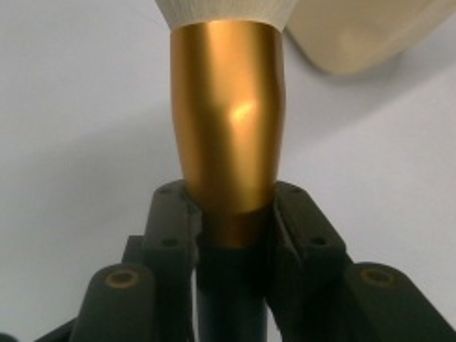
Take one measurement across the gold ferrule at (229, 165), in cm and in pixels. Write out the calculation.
True span: about 4.3 cm
Endpoints: (225, 21), (232, 245)
Apparent span = sqrt((232 - 225)^2 + (245 - 21)^2) = 224 px
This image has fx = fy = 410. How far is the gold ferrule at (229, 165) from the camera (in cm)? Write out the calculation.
Distance from the camera = focal length * true span / apparent span = 410 * 4.3 / 224 = 7.9 cm
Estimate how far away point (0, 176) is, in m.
0.15
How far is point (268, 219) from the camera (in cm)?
8.2
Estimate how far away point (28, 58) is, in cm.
17.3
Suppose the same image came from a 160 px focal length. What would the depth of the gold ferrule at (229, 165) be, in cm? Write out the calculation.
Distance from the camera = focal length * true span / apparent span = 160 * 4.3 / 224 = 3.1 cm
